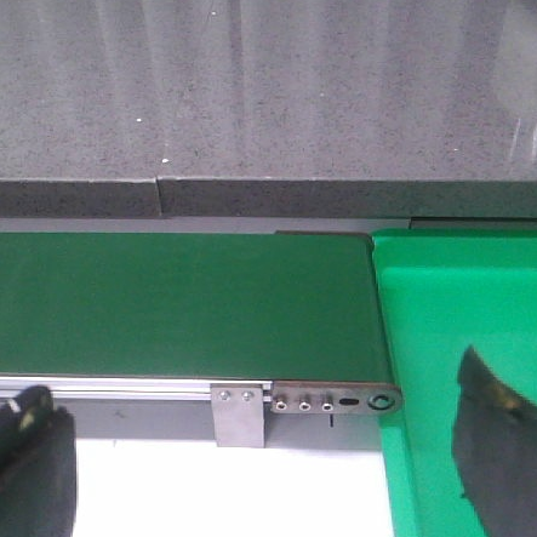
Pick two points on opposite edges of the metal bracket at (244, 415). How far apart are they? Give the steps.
Actual size ≈ 3.3 cm
Opposite edges: (213, 415), (263, 415)
Size in pixels = 263 − 213 = 50 px
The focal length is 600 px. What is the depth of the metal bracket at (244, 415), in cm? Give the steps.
Depth = focal length × actual size ÷ size in pixels = 600 × 3.3 ÷ 50 = 39.6 cm
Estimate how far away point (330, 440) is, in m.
0.421
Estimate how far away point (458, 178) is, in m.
0.499
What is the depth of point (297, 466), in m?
0.407
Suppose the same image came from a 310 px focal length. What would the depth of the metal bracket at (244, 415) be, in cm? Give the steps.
Depth = focal length × actual size ÷ size in pixels = 310 × 3.3 ÷ 50 = 20.5 cm
